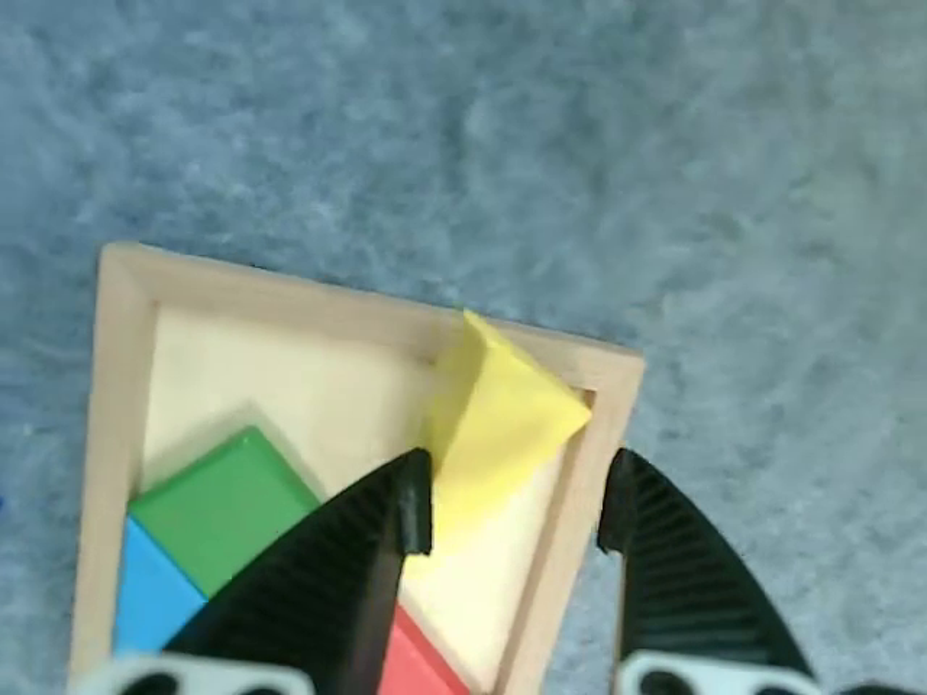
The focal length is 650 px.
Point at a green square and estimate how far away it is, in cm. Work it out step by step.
Pixel: (213, 514)
Endpoints: (167, 553), (281, 456)
Apparent size = sqrt((281 - 167)^2 + (553 - 456)^2) = 150 px
Physical size ≈ 3.6 cm
Distance = focal length * physical size / apparent size = 650 * 3.6 / 150 = 15.6 cm
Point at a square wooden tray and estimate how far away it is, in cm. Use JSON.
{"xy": [210, 346], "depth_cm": 15.0}
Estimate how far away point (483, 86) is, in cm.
13.8
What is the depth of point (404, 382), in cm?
15.4
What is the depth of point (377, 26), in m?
0.133
